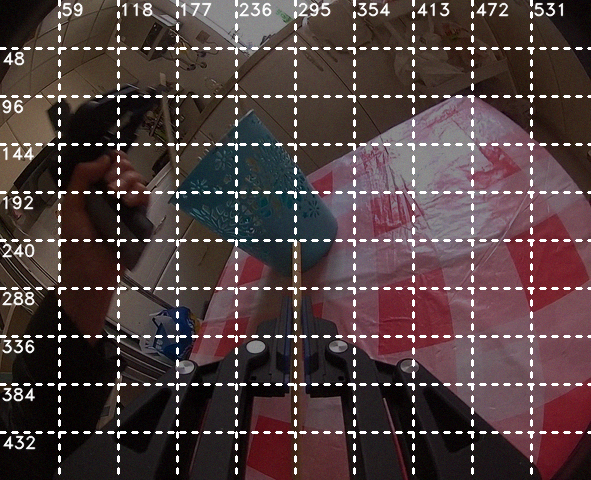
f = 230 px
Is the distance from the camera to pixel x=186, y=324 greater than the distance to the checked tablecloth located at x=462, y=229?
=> Yes
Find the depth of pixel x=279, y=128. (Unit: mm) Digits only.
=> 987
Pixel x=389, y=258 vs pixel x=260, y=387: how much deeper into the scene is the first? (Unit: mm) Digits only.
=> 117
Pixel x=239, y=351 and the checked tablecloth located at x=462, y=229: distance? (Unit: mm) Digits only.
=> 173
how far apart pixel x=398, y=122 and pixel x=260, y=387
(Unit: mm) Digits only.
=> 1046
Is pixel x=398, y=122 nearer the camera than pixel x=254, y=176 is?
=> No
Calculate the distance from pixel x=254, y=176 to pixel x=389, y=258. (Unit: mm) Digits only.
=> 134
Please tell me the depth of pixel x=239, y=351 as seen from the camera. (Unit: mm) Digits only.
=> 75
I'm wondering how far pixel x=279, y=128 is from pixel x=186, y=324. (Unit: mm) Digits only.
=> 942
